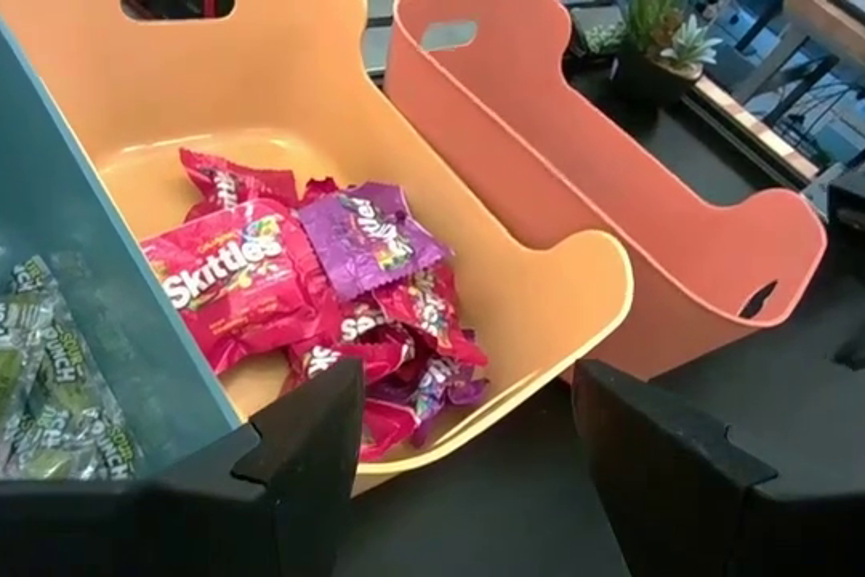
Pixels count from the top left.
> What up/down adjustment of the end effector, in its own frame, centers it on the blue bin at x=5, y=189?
up: 2.1 cm
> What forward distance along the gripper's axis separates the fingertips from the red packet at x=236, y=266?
13.9 cm
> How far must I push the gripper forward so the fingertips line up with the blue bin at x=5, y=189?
13.1 cm
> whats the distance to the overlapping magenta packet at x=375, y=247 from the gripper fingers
15.9 cm
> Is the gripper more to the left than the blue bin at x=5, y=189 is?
no
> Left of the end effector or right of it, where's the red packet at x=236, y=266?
left
